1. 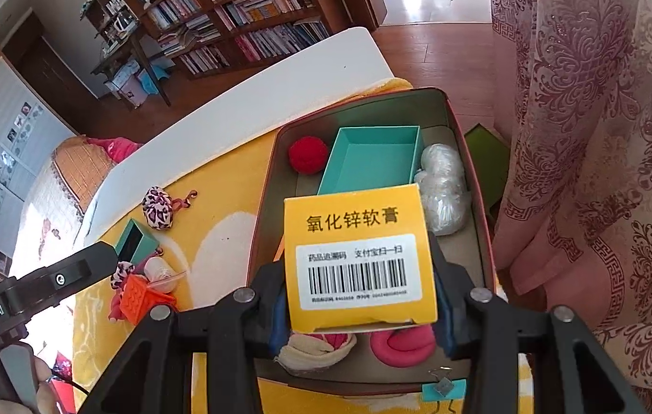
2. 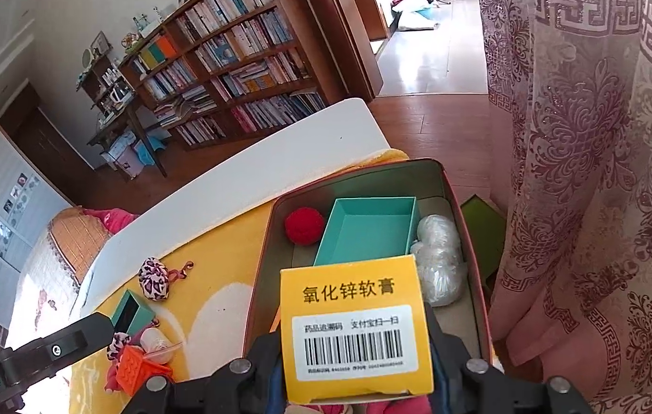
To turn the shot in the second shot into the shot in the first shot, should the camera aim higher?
no

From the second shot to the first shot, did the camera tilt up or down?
down

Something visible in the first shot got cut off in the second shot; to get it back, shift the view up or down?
down

